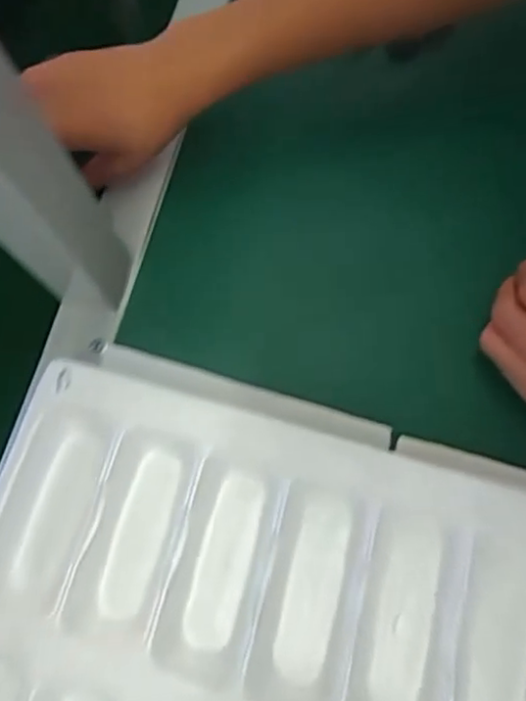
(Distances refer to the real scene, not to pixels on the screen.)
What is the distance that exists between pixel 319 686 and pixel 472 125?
1.270ft

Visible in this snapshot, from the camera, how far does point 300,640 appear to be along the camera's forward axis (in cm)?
33.1

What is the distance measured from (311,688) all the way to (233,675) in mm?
36

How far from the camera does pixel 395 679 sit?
316 millimetres

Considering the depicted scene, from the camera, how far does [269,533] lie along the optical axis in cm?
33.3

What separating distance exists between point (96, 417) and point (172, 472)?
0.049 metres

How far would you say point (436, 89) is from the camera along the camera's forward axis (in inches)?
17.94

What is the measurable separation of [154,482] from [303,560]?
8.5 centimetres

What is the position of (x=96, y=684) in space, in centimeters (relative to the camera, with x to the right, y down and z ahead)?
(-7.5, 14.1, 32.5)

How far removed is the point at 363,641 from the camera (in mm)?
321

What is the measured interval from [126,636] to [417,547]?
0.143 meters

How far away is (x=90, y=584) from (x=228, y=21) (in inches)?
12.03

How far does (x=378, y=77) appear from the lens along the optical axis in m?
0.447

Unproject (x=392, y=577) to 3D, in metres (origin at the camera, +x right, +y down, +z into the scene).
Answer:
(0.061, 0.099, 0.325)

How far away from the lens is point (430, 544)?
0.324 meters

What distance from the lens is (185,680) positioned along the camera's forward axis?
319 mm

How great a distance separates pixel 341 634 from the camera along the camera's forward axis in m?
0.324

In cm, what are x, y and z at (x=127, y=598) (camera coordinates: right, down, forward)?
(-6.5, 11.1, 33.9)
